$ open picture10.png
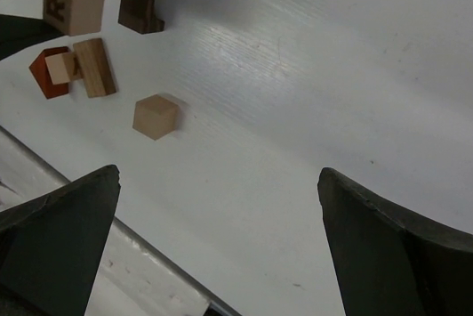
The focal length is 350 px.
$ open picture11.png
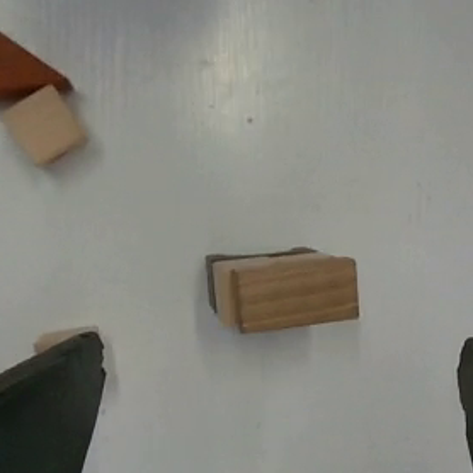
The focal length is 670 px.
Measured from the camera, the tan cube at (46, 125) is 0.326 m away.
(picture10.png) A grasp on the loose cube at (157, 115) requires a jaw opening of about 0.043 m.
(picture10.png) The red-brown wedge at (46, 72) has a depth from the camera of 0.380 m.
